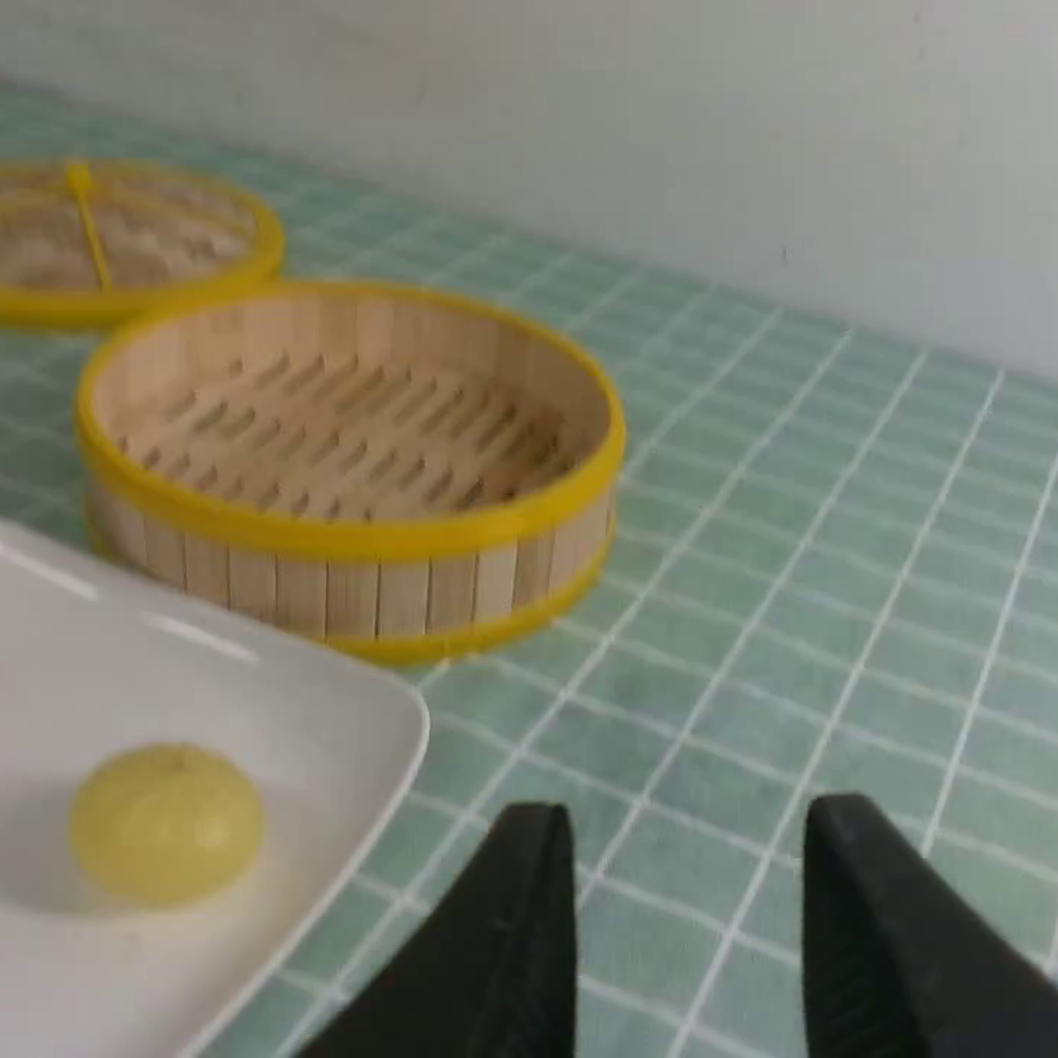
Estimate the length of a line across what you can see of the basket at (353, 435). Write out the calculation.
Actual size ≈ 20.8 cm
Edge pixels: (78, 427), (613, 506)
Size in pixels = sqrt((613 - 78)^2 + (506 - 427)^2) = 541 px
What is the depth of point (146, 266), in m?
0.727
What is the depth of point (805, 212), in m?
0.825
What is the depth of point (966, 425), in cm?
74.9
